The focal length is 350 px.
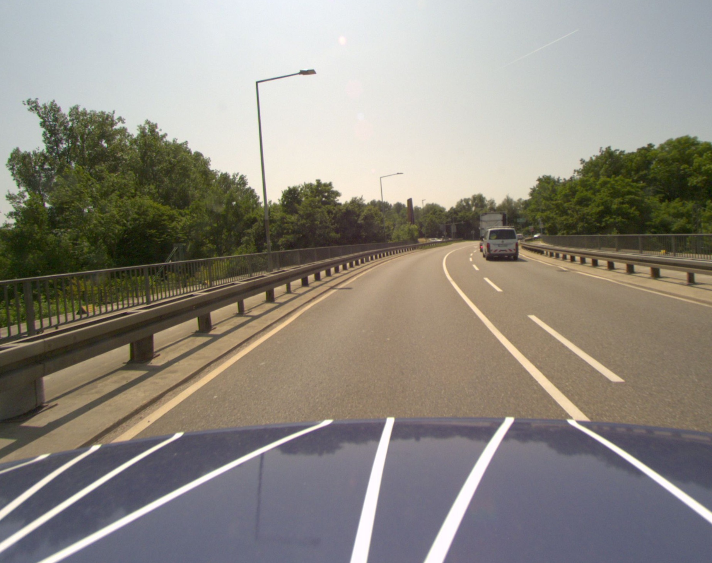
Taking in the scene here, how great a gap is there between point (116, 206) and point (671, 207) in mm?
70515

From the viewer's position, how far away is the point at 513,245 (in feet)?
60.8

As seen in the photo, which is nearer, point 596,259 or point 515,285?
point 515,285

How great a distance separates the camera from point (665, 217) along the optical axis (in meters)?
42.8

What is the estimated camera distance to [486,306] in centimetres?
800

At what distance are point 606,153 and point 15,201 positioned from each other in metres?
82.5

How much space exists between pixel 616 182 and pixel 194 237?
61.4 meters

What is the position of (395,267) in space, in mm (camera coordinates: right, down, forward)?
(2237, -777, 18856)

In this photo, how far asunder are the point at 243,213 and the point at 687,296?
47.8 meters

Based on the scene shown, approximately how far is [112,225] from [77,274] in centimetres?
541

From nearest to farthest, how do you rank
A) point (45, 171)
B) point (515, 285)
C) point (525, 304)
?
point (525, 304) < point (515, 285) < point (45, 171)

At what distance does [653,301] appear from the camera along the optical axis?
7631 mm

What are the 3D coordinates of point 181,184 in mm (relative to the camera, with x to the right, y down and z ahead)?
(-28151, -16073, 59403)

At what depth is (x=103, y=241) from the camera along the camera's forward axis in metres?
40.0

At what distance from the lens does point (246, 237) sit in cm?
4518

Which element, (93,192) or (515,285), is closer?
(515,285)

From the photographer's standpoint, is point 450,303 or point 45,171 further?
point 45,171

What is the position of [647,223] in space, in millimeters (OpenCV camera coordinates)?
(44504, -8596, 48662)

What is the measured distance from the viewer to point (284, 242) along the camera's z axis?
37.2 metres

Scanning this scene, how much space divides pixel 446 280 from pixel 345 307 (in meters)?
5.32

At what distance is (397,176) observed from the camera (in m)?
39.1

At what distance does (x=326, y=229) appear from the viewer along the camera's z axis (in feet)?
121

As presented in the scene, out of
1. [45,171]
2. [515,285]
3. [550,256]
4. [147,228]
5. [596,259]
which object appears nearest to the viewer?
[515,285]
